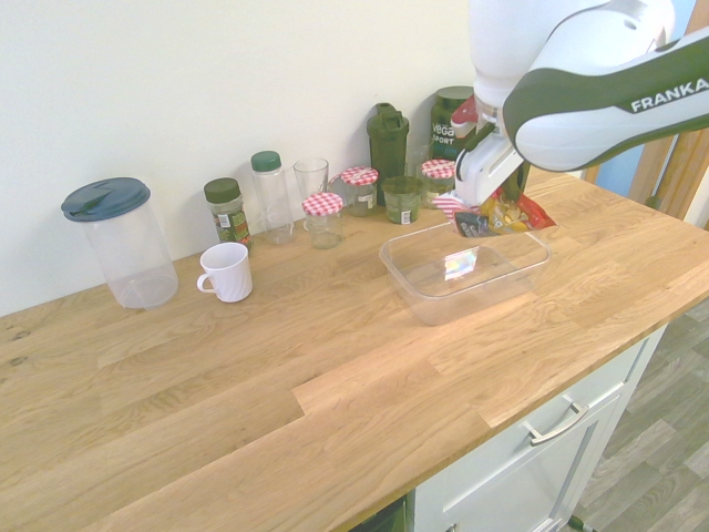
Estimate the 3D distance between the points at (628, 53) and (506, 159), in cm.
20.5
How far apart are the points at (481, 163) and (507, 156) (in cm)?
5.5
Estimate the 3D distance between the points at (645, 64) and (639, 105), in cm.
2.7
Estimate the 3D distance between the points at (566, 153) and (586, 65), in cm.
6.6
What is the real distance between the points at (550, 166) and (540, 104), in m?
0.062
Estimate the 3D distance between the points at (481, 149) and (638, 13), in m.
0.193
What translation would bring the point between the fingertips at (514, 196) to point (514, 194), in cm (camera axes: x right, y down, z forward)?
-1.0, 0.1, -2.6
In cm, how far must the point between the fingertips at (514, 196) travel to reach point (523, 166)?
7.2
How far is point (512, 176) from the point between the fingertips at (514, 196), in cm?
7.7
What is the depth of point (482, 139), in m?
0.506
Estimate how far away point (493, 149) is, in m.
0.513
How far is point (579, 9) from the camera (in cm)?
37.4
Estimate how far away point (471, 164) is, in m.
0.515
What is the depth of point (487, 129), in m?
0.506
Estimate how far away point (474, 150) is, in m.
0.512
